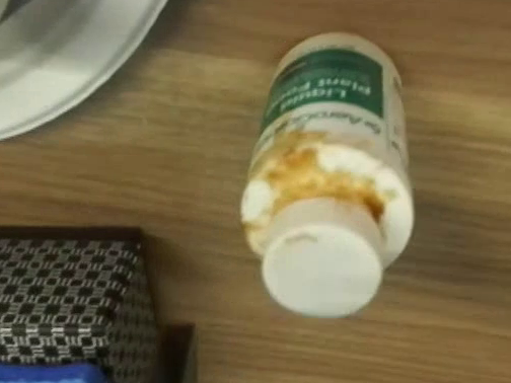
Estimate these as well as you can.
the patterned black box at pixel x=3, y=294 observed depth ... 9.7 in.
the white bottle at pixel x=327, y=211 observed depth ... 6.4 in.
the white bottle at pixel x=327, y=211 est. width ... 1.5 in.
